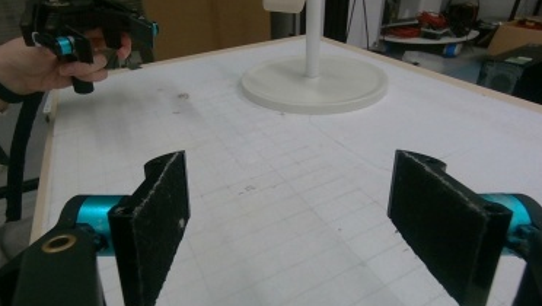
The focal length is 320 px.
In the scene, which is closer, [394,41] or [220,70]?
[220,70]

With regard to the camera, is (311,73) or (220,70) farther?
(220,70)

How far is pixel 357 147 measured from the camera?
0.320 metres

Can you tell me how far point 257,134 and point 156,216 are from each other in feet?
0.898

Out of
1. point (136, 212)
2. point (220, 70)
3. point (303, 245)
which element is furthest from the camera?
point (220, 70)

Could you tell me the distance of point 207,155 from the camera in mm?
319

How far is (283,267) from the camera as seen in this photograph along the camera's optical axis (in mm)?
203

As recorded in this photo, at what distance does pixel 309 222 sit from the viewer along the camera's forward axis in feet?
0.774

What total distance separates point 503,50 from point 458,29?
571 mm

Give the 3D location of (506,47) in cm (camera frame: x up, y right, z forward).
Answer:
(72.7, 161.7, 226.0)

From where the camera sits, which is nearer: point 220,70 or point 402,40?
point 220,70

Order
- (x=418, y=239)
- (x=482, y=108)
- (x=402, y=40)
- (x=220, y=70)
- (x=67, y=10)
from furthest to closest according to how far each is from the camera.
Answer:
1. (x=402, y=40)
2. (x=220, y=70)
3. (x=482, y=108)
4. (x=67, y=10)
5. (x=418, y=239)

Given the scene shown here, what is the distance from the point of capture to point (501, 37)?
2271 mm

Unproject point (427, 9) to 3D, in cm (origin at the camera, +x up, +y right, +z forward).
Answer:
(127.0, 138.2, 288.1)

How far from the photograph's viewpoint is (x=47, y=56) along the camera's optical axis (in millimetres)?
345

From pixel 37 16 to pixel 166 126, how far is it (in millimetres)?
166

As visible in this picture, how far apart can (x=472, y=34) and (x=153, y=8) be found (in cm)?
258.8

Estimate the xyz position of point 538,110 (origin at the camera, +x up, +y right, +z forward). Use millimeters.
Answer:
(49, 304, 374)

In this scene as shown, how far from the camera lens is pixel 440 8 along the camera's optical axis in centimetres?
295.4

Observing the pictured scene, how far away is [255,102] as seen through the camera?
42.1 centimetres

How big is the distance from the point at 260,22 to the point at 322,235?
1.896 metres

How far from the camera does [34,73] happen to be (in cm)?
35.3

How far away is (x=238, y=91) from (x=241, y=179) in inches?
8.35
